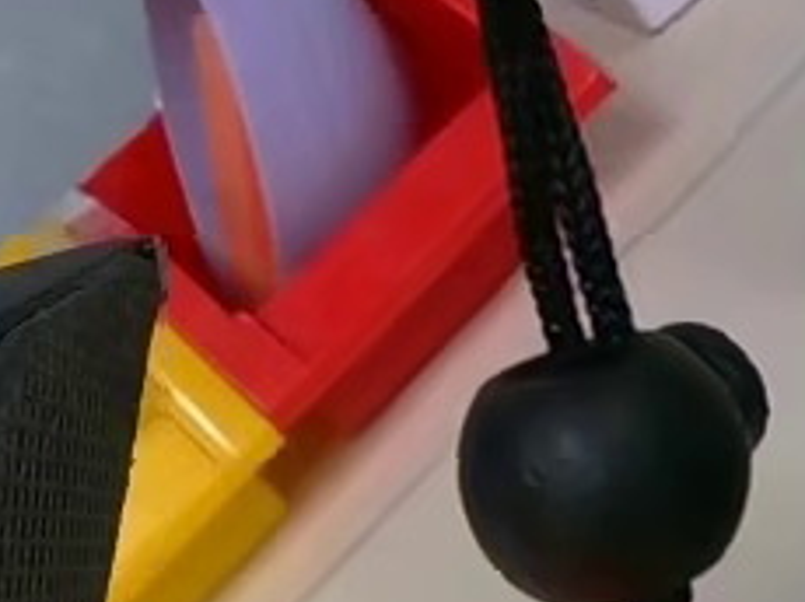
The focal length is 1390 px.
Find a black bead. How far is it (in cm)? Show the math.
Position in the image: (607, 460)
Edge pixels: (468, 508), (755, 443)
Apparent size = √((755 - 468)² + (508 - 443)²) = 294 px
Actual size ≈ 2.0 cm
Depth = focal length · actual size / apparent size = 1390 · 2.0 / 294 = 9.5 cm
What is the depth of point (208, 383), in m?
0.327
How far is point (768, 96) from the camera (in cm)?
34.7
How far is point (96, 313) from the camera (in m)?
0.091
